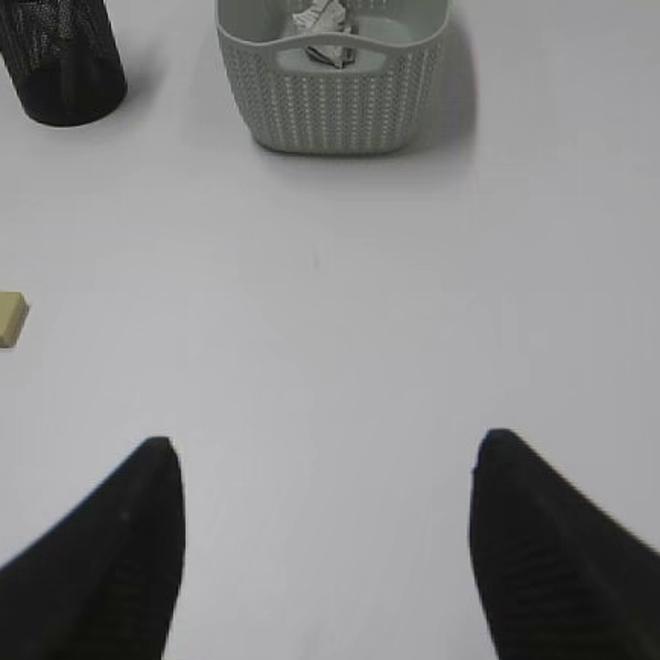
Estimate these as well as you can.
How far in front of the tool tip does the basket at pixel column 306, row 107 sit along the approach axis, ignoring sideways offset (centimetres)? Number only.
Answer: 38.8
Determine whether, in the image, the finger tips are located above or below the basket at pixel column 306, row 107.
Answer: Below.
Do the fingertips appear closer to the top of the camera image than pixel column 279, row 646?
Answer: Yes.
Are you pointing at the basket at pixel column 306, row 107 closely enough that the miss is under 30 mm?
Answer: Yes.
